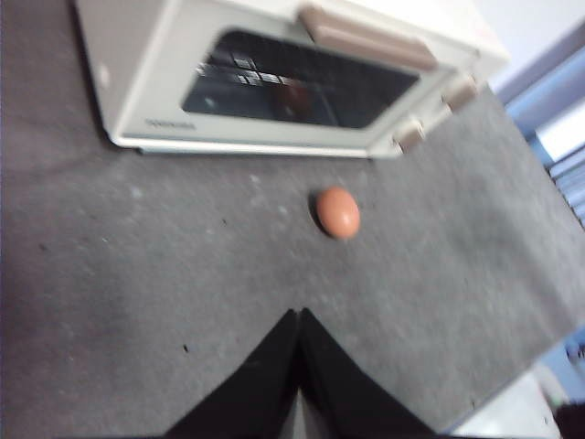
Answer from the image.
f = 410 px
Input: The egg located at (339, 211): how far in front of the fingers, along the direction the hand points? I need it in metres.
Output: 0.312 metres
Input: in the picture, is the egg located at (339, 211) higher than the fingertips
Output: yes
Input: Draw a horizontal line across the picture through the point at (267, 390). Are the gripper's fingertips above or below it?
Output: above
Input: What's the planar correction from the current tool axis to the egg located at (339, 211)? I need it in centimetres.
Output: 4.2 centimetres right, then 7.5 centimetres down
